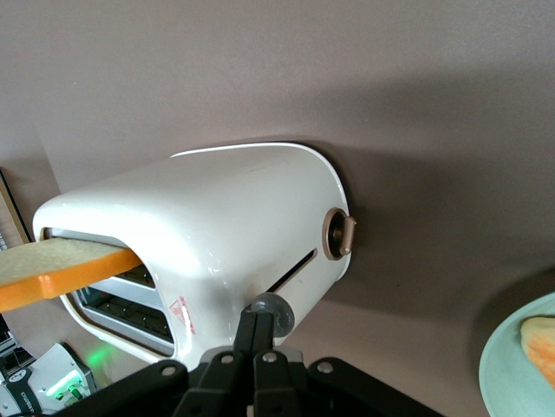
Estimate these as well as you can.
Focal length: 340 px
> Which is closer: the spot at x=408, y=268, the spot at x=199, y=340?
spot at x=199, y=340
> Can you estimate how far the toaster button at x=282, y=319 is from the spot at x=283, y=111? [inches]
7.5
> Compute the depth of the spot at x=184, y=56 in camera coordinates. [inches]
13.0
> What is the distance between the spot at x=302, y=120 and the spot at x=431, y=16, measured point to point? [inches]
4.6
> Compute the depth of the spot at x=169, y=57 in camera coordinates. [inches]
13.4
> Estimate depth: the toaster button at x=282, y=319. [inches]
6.2
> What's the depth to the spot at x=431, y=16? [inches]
8.2
